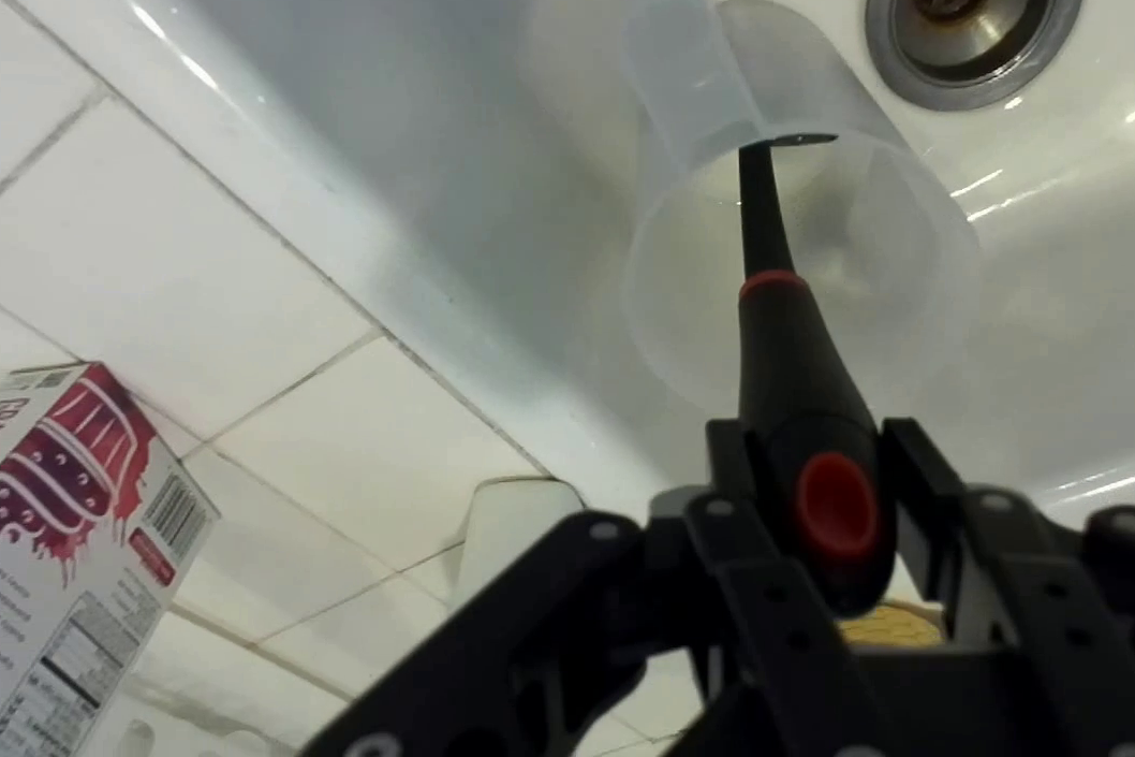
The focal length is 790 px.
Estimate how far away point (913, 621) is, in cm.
39.8
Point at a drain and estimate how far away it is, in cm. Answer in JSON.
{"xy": [963, 39], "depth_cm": 42.4}
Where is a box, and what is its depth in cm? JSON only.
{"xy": [100, 519], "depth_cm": 30.3}
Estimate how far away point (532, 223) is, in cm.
36.9
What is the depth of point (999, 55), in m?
0.42
